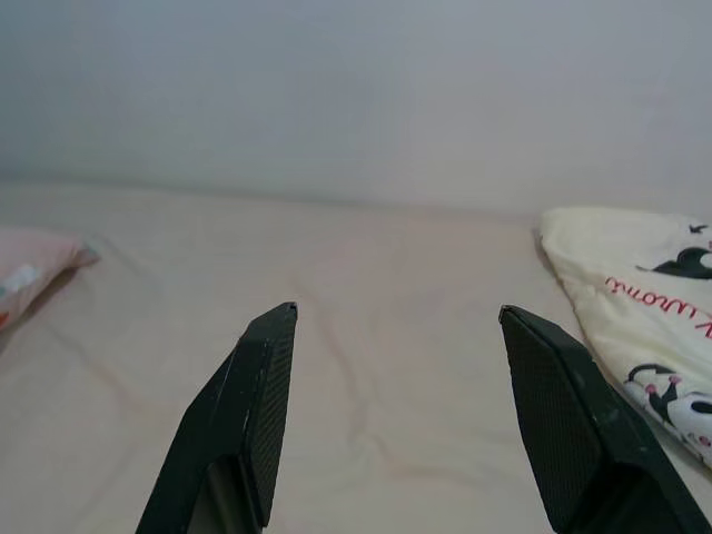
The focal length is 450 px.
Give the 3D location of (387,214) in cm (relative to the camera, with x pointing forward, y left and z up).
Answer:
(86.7, -6.0, 9.2)

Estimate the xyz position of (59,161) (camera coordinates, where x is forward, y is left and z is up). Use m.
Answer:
(0.914, 0.598, 0.203)

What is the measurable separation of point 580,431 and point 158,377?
0.55m

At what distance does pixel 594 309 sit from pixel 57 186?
1.00 m

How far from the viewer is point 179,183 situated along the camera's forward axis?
2.994 ft

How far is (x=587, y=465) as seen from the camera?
70mm

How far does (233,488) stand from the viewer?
0.07 m

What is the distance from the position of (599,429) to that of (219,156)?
890mm

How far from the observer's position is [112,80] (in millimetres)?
827

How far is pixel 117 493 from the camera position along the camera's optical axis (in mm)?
425

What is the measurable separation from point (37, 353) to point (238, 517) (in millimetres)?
624

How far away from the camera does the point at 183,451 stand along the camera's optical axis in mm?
67

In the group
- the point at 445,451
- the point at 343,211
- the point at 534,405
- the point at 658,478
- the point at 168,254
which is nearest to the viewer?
the point at 658,478

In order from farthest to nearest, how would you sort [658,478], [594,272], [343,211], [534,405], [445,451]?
1. [343,211]
2. [594,272]
3. [445,451]
4. [534,405]
5. [658,478]

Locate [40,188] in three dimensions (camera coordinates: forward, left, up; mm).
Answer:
(909, 632, 148)

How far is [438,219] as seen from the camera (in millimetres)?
855

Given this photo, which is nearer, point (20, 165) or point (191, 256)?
point (191, 256)

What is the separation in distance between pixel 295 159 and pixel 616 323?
1.955 feet

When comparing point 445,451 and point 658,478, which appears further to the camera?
point 445,451

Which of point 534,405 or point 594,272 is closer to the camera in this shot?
point 534,405

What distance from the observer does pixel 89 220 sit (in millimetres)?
817

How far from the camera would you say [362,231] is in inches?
32.08

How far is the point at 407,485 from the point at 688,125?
2.543 feet
